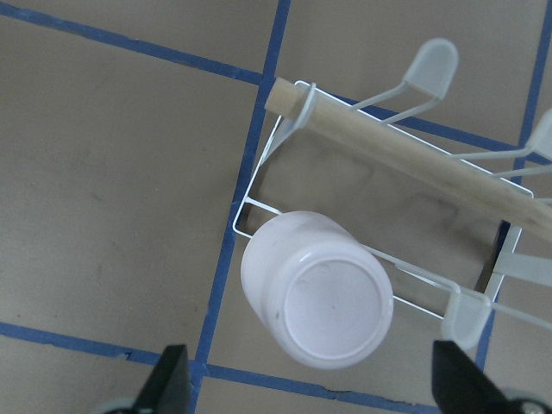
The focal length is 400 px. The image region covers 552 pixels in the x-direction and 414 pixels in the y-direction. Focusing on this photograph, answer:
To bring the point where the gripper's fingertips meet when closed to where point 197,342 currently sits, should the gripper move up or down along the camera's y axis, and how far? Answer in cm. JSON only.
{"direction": "down", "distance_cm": 5.1}

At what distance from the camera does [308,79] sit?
0.330 metres

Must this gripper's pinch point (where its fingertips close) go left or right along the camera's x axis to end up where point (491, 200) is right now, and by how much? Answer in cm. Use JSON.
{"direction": "right", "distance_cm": 7.8}

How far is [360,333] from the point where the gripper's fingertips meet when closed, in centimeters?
2.8

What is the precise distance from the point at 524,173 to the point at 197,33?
0.294 metres

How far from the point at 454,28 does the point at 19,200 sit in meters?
0.383

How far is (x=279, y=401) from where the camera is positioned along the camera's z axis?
32.9 centimetres

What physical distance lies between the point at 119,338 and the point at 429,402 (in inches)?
10.40

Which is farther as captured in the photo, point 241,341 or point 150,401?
point 241,341

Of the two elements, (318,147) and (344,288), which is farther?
(318,147)

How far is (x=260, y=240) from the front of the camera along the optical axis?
0.741ft

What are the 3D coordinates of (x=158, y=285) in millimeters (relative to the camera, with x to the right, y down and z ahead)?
(-95, 62, 318)

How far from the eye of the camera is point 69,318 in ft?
1.017

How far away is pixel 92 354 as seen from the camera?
12.28 inches

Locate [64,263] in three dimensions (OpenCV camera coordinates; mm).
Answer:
(-165, 44, 310)

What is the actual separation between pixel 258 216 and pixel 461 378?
22.0 centimetres

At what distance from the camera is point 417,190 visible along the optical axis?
1.120 feet

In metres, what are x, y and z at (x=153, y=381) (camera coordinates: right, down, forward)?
(-0.037, 0.052, 0.119)

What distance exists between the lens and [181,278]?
320mm

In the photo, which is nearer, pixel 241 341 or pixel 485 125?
pixel 241 341

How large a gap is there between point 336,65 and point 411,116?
0.251ft

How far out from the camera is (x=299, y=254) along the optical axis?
174 millimetres

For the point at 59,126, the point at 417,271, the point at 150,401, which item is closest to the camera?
the point at 150,401

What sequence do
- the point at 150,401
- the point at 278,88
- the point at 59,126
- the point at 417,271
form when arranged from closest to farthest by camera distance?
the point at 150,401 < the point at 278,88 < the point at 59,126 < the point at 417,271

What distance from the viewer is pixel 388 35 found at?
338mm

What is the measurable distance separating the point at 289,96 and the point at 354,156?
18.9 cm

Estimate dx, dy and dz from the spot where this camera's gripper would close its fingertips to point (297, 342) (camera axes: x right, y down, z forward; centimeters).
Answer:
(-0.3, 0.0, 1.1)
